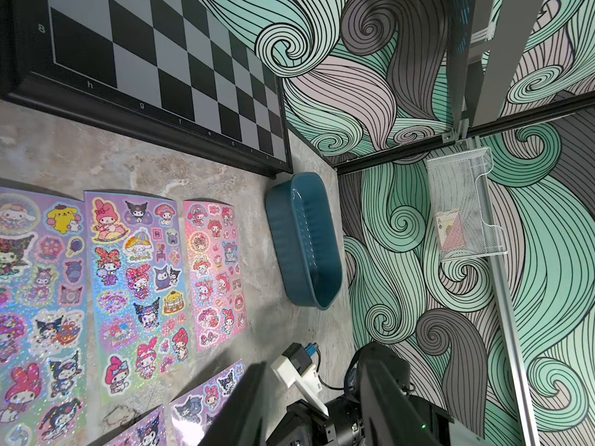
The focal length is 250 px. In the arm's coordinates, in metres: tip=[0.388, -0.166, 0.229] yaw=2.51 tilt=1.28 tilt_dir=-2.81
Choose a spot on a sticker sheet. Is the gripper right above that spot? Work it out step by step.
Sticker sheet: at (24, 266)
Spot straight below the gripper: (56, 363)
Gap right in the picture ≈ -0.039 m
Gap up in the picture ≈ 0.060 m
Picture right, in the arm's axes = (cos(yaw), sin(yaw)) = (cos(2.51), sin(2.51)) = (-0.807, 0.590)
Picture up, in the arm's axes = (-sin(yaw), cos(yaw)) = (-0.590, -0.807)
Move = gap right * picture right + gap up * picture up = -0.039 * (-0.807, 0.590) + 0.060 * (-0.590, -0.807) = (-0.004, -0.071) m
New position = tip + move = (0.388, -0.166) + (-0.004, -0.071) = (0.384, -0.237) m
Distance to move = sqrt((-0.004)^2 + (-0.071)^2) = 0.071 m
Lined up (within 0.02 m)? 0.071 >= 0.02, so no
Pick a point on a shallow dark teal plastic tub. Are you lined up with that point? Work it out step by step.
Shallow dark teal plastic tub: at (304, 286)
Spot straight below the gripper: (56, 363)
Gap right in the picture ≈ 0.286 m
Gap up in the picture ≈ 0.107 m
Picture right, in the arm's axes = (cos(yaw), sin(yaw)) = (cos(2.51), sin(2.51)) = (-0.807, 0.590)
Picture up, in the arm's axes = (-sin(yaw), cos(yaw)) = (-0.590, -0.807)
Move = gap right * picture right + gap up * picture up = 0.286 * (-0.807, 0.590) + 0.107 * (-0.590, -0.807) = (-0.294, 0.082) m
New position = tip + move = (0.388, -0.166) + (-0.294, 0.082) = (0.094, -0.084) m
Distance to move = sqrt((-0.294)^2 + 0.082^2) = 0.305 m
Lined up (within 0.02 m)? 0.305 >= 0.02, so no
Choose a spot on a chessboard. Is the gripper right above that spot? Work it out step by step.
Chessboard: at (149, 57)
Spot straight below the gripper: (56, 363)
Gap right in the picture ≈ -0.031 m (measured parallel to the ground, though from here the point appears right of the landing spot)
Gap up in the picture ≈ 0.257 m
Picture right, in the arm's axes = (cos(yaw), sin(yaw)) = (cos(2.51), sin(2.51)) = (-0.807, 0.590)
Picture up, in the arm's axes = (-sin(yaw), cos(yaw)) = (-0.590, -0.807)
Move = gap right * picture right + gap up * picture up = -0.031 * (-0.807, 0.590) + 0.257 * (-0.590, -0.807) = (-0.127, -0.226) m
New position = tip + move = (0.388, -0.166) + (-0.127, -0.226) = (0.261, -0.392) m
Distance to move = sqrt((-0.127)^2 + (-0.226)^2) = 0.259 m
Lined up (within 0.02 m)? 0.259 >= 0.02, so no
